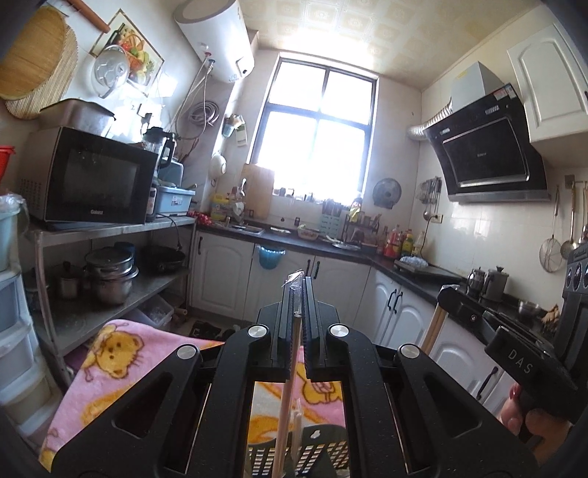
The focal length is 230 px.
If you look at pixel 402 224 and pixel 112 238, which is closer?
pixel 112 238

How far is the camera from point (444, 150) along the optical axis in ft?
4.13

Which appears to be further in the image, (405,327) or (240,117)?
(240,117)

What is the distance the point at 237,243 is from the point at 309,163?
3.648ft

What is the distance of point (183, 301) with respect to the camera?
143.3 centimetres

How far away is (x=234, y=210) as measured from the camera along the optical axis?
1775 mm

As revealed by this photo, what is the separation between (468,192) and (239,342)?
5.428 feet

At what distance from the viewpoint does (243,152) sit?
1.98 m

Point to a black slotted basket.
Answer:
(312, 456)

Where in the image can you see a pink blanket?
(110, 353)

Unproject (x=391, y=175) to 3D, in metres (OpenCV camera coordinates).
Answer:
(0.961, -0.584, 2.033)

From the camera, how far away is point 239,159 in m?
1.98

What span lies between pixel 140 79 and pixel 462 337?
1.95m

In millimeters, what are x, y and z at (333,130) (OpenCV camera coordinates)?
(408, -1057, 2117)

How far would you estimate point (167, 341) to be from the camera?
468mm

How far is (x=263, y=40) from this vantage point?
1744 millimetres

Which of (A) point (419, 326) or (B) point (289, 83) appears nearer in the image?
(A) point (419, 326)

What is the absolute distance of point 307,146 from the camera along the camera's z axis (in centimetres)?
211.4

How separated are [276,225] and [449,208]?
1508 mm
